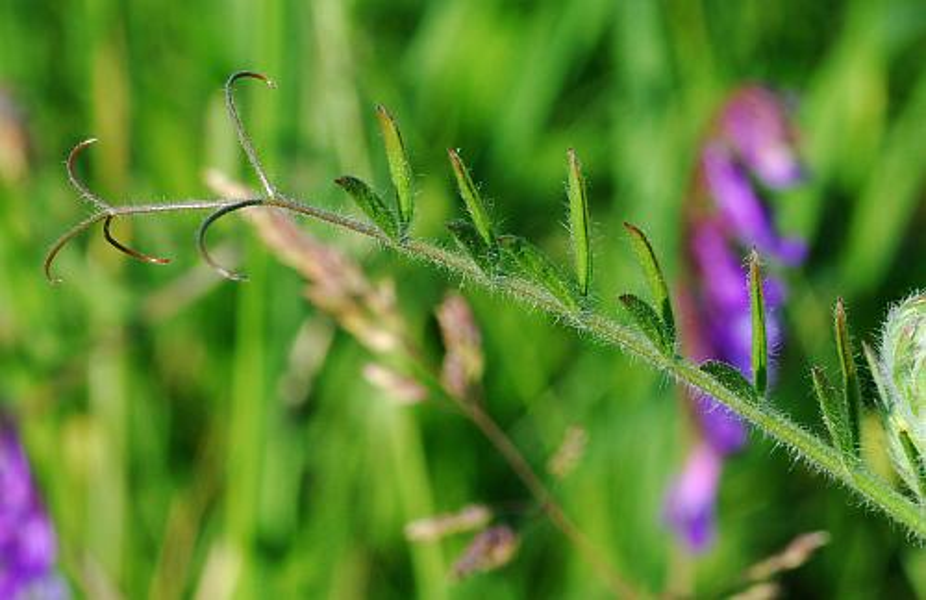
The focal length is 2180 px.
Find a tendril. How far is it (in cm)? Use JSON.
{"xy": [241, 126], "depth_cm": 16.9}
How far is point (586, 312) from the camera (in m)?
0.168
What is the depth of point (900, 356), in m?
0.171
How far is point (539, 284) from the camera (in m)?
0.168
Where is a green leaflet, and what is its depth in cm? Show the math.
Position in the image: (847, 373)
Edge pixels: (839, 299), (858, 454)
Span in pixels = √((858 − 839)² + (454 − 299)²) = 156 px
Real span ≈ 1.2 cm
Distance from the camera = focal length × real span ÷ span in pixels = 2180 × 1.2 ÷ 156 = 16.8 cm
